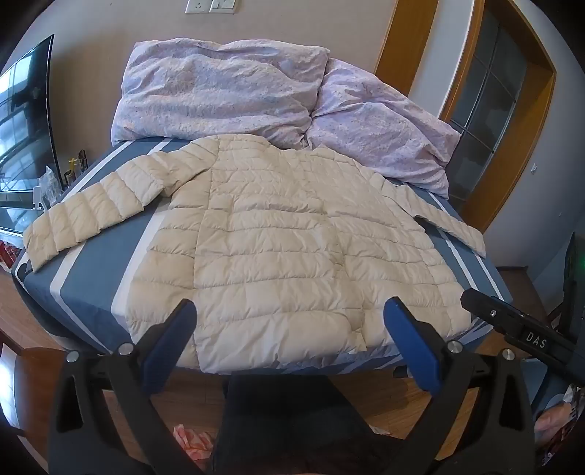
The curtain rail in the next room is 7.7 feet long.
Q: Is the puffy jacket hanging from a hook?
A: No, it's lying flat
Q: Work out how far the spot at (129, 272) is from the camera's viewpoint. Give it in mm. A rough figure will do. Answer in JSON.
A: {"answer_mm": 242}
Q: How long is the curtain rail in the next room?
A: 7.7 feet
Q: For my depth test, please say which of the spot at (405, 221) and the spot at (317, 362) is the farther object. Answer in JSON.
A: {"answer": "spot at (405, 221)"}
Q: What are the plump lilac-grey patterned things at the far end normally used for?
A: Resting your head on
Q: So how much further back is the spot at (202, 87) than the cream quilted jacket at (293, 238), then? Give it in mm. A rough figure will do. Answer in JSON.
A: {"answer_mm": 183}
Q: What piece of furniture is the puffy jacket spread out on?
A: Bed
